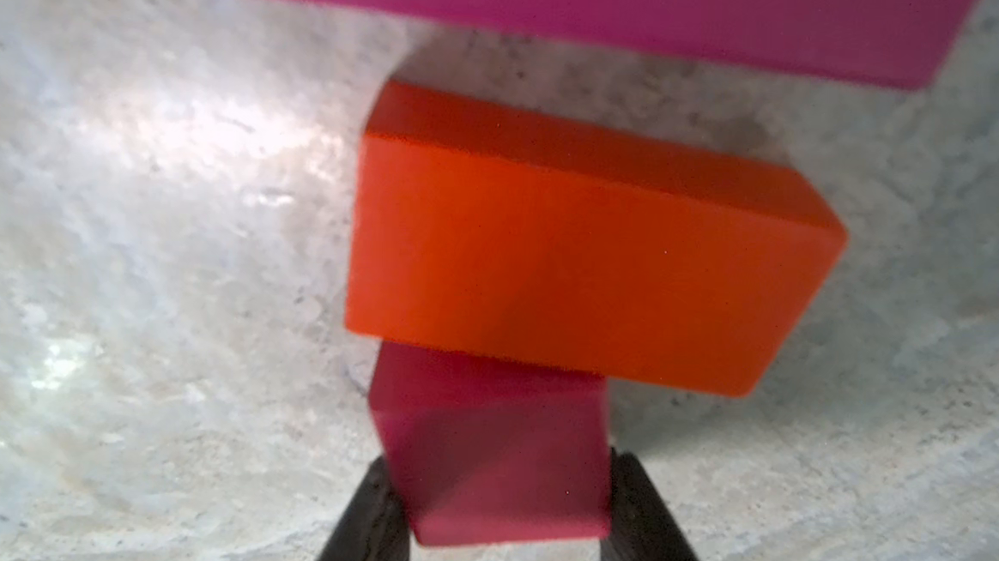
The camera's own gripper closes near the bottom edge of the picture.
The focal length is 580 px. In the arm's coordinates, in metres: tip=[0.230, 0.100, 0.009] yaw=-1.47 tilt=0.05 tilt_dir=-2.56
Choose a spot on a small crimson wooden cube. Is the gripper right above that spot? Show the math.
Small crimson wooden cube: at (487, 449)
Going straight down, the gripper lands at: (497, 481)
Error right in the picture ≈ -0.001 m
Error up in the picture ≈ 0.025 m
Picture right, in the arm's axes = (cos(yaw), sin(yaw)) = (cos(-1.47), sin(-1.47)) = (0.101, -0.995)
Picture up, in the arm's axes = (-sin(yaw), cos(yaw)) = (0.995, 0.101)
Move = error right × picture right + error up × picture up = -0.001 × (0.101, -0.995) + 0.025 × (0.995, 0.101) = (0.025, 0.004) m
Goal = tip + move = (0.230, 0.100) + (0.025, 0.004) = (0.255, 0.104) m
Distance to move = √(0.025² + 0.004²) = 0.025 m
Lined up (within 0.02 m)? 0.025 ≥ 0.02, so no
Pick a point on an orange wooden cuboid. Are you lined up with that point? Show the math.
Orange wooden cuboid: at (577, 263)
Going straight down, the gripper lands at: (497, 481)
Error right in the picture ≈ 0.008 m
Error up in the picture ≈ 0.053 m
Picture right, in the arm's axes = (cos(yaw), sin(yaw)) = (cos(-1.47), sin(-1.47)) = (0.101, -0.995)
Picture up, in the arm's axes = (-sin(yaw), cos(yaw)) = (0.995, 0.101)
Move = error right × picture right + error up × picture up = 0.008 × (0.101, -0.995) + 0.053 × (0.995, 0.101) = (0.054, -0.003) m
Goal = tip + move = (0.230, 0.100) + (0.054, -0.003) = (0.284, 0.097) m
Distance to move = √(0.054² + (-0.003)²) = 0.054 m
Lined up (within 0.02 m)? 0.054 ≥ 0.02, so no
